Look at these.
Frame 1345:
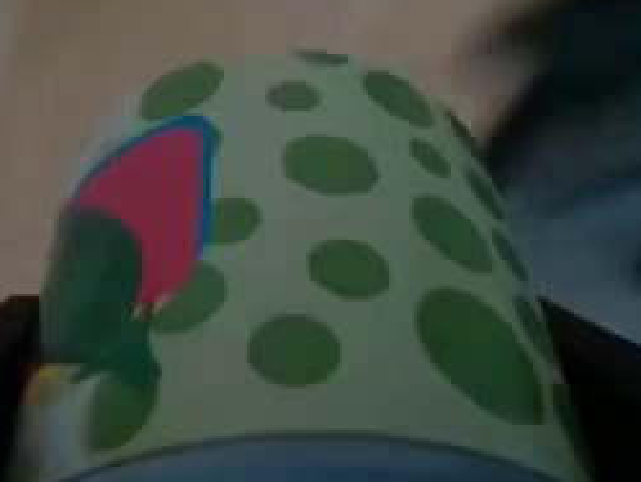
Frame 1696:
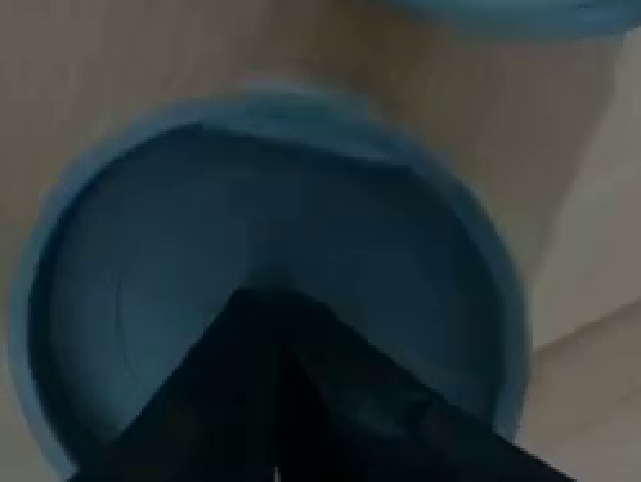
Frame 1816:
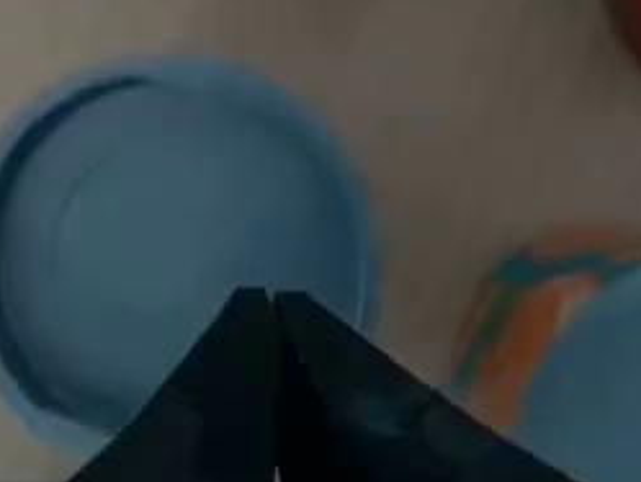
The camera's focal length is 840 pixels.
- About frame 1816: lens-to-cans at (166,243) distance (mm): 120
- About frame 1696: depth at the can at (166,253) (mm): 118
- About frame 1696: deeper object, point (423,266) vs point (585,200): point (585,200)
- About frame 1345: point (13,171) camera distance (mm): 245
